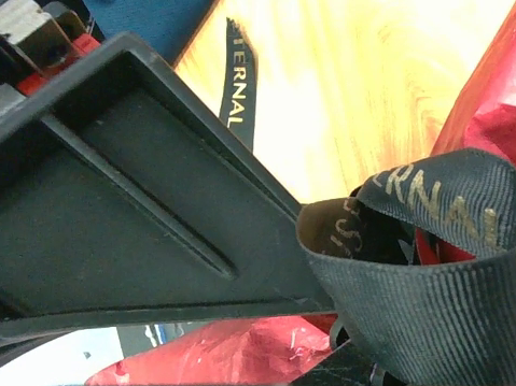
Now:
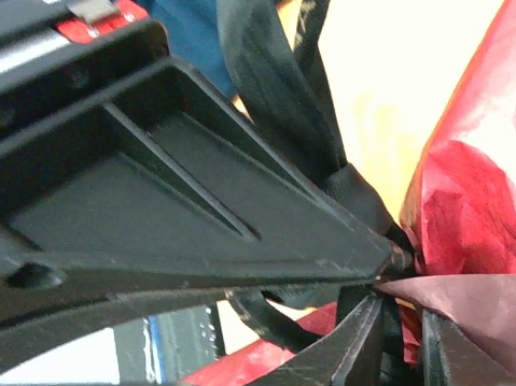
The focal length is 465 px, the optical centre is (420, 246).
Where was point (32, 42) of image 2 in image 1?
out of view
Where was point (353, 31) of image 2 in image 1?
out of view
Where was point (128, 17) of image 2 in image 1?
moved
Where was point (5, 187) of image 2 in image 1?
out of view
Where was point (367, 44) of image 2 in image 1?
out of view
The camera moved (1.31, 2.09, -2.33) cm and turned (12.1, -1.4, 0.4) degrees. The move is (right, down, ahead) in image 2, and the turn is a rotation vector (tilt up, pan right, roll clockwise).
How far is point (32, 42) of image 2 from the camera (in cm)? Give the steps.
In image 1: out of view, so can't triangulate
Depth by eye ≈ 10.4 cm
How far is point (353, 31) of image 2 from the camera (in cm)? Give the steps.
In image 1: out of view, so can't triangulate
Depth by eye ≈ 27.2 cm
